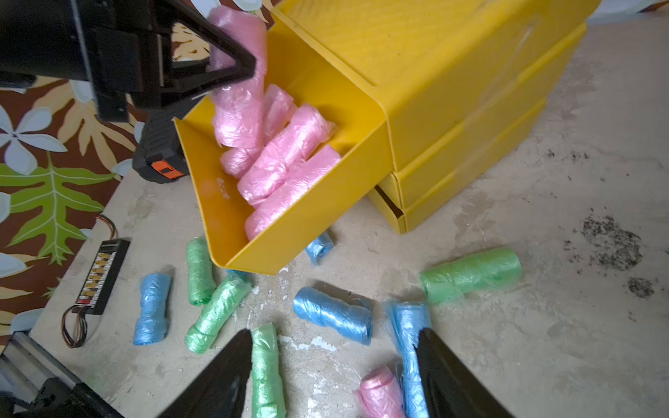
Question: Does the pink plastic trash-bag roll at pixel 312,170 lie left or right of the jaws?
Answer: With the gripper as reference, the pink plastic trash-bag roll at pixel 312,170 sits to the left.

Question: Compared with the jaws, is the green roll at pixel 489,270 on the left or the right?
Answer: The green roll at pixel 489,270 is positioned to the gripper's right.

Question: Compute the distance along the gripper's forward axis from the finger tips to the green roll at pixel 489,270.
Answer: For the fingertips to be even with the green roll at pixel 489,270, the arm must advance 13.6cm.

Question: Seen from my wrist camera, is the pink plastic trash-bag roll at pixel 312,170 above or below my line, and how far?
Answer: To line the gripper up with the pink plastic trash-bag roll at pixel 312,170 in its own frame, it must move 2.9cm up.

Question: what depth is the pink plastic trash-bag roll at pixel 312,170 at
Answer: Measured from the camera, the pink plastic trash-bag roll at pixel 312,170 is 18.9cm away.

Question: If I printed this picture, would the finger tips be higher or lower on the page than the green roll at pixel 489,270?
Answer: In the picture, the finger tips appear lower than the green roll at pixel 489,270.

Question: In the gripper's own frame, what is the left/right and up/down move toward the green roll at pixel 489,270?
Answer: To line the gripper up with the green roll at pixel 489,270 in its own frame, it should move 16.5cm right and 8.0cm down.

